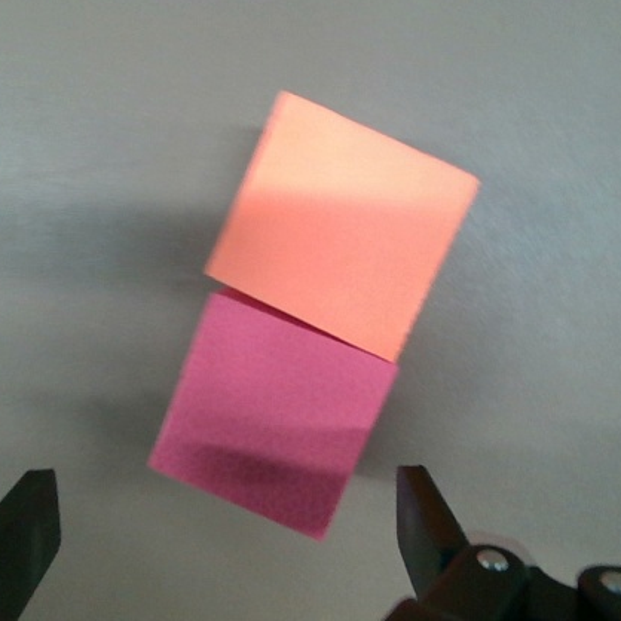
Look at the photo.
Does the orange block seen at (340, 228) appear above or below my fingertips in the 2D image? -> In the 2D image, the orange block seen at (340, 228) is above the fingertips.
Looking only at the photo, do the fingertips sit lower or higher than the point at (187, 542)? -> The fingertips are higher in the photo.
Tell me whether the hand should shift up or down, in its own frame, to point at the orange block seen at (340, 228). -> It's up.
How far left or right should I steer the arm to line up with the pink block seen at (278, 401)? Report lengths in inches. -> It comes to 0.6 in right.
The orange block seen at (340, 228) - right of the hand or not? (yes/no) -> Yes.
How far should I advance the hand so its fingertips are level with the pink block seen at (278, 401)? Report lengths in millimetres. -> Approximately 11 mm.
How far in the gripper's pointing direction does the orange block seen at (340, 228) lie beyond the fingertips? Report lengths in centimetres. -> About 0.9 cm, forward only.
